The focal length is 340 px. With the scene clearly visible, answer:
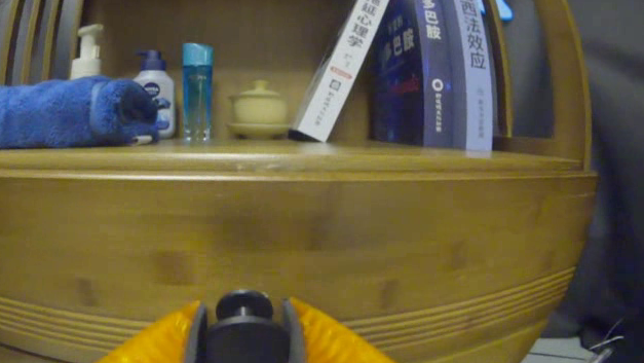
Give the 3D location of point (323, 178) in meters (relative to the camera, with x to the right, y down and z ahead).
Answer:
(0.001, -0.002, 0.152)

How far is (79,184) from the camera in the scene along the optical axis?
0.123 metres

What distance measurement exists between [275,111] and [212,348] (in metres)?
0.340

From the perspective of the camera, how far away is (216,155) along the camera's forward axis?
14.6 centimetres

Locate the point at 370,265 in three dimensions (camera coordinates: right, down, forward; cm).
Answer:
(2.6, 4.8, 16.5)

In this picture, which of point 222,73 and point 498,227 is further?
point 222,73

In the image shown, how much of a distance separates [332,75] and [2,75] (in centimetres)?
36.4

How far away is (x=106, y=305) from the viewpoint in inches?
5.26

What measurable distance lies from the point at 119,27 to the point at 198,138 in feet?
0.883

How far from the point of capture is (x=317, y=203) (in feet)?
0.499

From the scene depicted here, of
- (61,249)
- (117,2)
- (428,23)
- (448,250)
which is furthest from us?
(117,2)

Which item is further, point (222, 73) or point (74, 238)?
point (222, 73)

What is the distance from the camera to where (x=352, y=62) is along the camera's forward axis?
349 millimetres

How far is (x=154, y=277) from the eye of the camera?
138mm

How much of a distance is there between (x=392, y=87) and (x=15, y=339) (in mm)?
476

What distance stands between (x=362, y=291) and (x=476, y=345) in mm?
125

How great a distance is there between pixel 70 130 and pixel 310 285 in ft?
0.646

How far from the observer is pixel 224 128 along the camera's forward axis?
1.547 feet

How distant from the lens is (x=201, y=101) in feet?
1.310

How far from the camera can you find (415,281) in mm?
175

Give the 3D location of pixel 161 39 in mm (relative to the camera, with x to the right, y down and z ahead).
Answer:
(-236, -256, 435)

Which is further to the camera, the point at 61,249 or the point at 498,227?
the point at 498,227

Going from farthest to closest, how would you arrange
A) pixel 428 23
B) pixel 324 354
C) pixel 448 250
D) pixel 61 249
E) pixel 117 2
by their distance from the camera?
pixel 117 2, pixel 428 23, pixel 448 250, pixel 61 249, pixel 324 354
